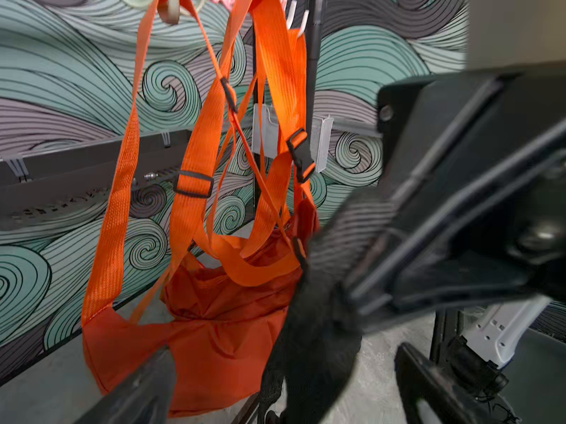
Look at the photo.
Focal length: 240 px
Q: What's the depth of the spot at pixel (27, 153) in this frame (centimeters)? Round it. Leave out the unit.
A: 43
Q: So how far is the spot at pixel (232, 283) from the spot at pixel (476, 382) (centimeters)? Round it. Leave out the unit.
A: 45
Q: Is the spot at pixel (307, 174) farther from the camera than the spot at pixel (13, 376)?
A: no
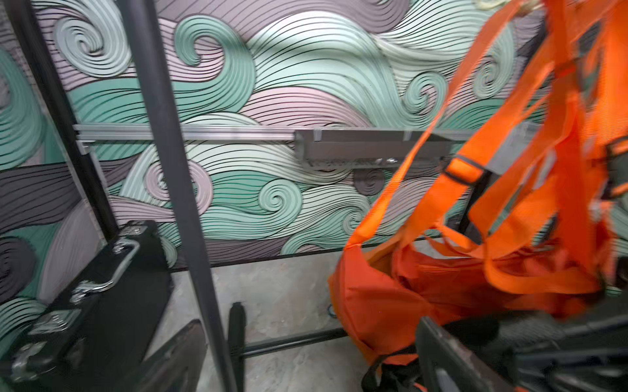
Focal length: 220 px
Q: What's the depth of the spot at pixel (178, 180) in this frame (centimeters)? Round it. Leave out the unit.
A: 19
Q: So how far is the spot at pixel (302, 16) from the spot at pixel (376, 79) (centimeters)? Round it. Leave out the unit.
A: 24
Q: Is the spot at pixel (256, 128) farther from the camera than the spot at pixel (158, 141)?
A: yes
